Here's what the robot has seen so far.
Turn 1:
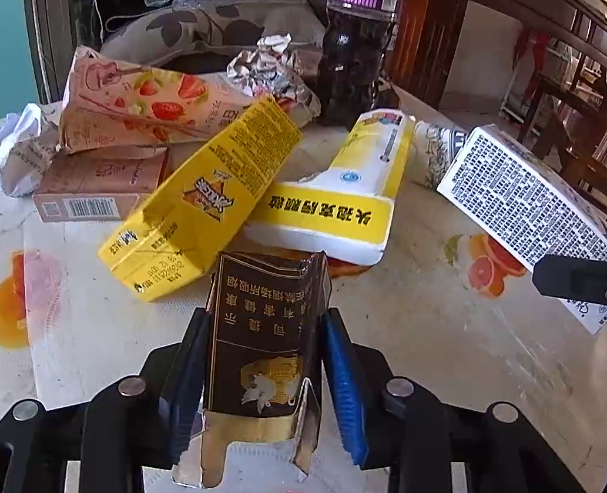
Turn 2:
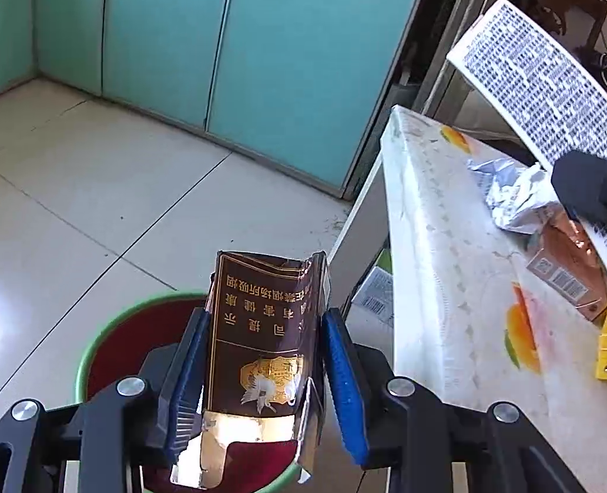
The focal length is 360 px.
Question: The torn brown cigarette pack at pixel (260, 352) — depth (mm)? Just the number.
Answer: 112

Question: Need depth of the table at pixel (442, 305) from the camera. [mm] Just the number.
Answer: 185

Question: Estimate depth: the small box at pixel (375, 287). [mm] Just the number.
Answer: 701

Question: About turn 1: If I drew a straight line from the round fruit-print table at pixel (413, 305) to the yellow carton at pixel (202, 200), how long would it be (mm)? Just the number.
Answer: 128

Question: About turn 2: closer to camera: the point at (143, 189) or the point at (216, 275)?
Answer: point at (216, 275)

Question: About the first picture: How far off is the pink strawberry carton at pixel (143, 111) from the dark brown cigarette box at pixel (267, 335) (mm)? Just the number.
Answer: 175

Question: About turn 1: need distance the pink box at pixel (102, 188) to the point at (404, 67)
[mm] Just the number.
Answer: 458

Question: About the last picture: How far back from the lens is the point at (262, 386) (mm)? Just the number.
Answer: 107

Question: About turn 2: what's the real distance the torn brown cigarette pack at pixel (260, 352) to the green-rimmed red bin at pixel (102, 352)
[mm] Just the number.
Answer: 283

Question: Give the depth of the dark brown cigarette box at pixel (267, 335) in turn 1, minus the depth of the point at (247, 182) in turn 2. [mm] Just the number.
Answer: -805

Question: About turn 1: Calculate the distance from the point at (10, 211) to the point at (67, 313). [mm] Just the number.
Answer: 108

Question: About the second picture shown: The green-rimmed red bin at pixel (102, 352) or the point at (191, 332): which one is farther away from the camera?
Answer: green-rimmed red bin at pixel (102, 352)

